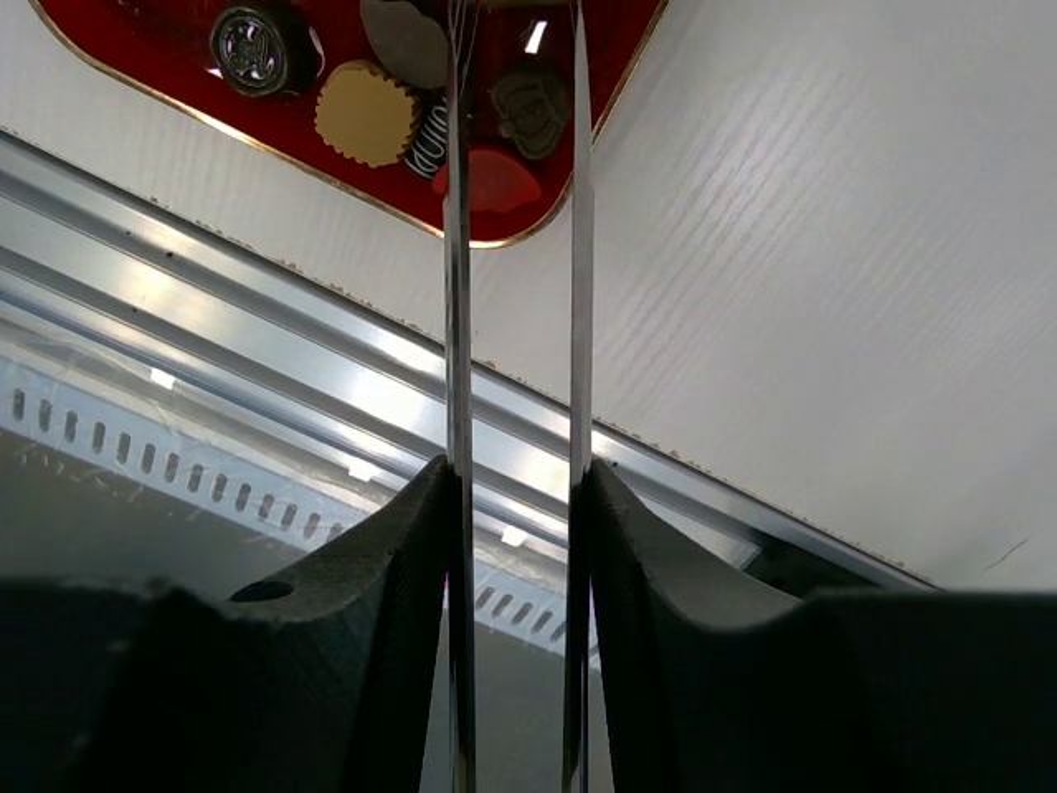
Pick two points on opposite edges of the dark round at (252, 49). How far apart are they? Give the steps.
Actual size ≈ 2.8 cm
Endpoints: (213, 55), (311, 41)
Apparent size = sqrt((311 - 213)^2 + (55 - 41)^2) = 99 px
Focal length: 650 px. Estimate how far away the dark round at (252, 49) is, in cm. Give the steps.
Depth = focal length * actual size / apparent size = 650 * 2.8 / 99 = 18.4 cm
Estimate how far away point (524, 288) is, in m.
0.23
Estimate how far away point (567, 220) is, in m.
0.22
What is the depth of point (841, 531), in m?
0.28
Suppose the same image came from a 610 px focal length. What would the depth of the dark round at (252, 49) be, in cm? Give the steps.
Depth = focal length * actual size / apparent size = 610 * 2.8 / 99 = 17.3 cm
